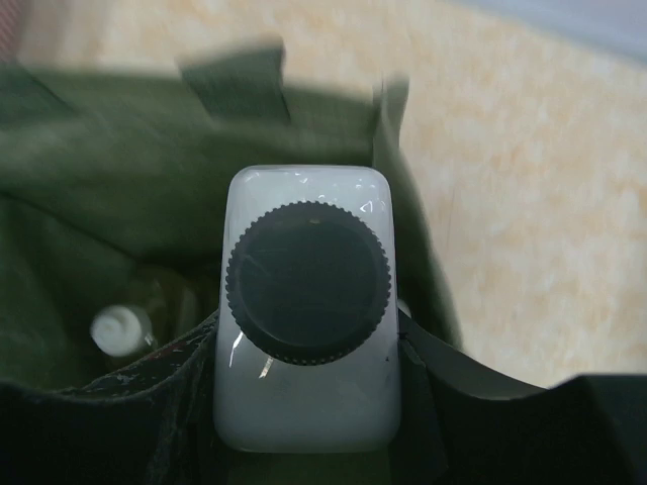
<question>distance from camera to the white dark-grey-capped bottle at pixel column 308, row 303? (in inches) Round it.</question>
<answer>approximately 3 in</answer>
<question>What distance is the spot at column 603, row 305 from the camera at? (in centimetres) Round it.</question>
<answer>approximately 45 cm</answer>
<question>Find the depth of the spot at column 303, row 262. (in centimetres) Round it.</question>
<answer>approximately 9 cm</answer>
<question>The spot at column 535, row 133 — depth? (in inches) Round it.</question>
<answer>approximately 19 in</answer>
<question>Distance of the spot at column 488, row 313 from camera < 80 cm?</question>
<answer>yes</answer>
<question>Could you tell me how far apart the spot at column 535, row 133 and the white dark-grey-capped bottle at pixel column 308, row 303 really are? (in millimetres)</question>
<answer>approximately 492 mm</answer>
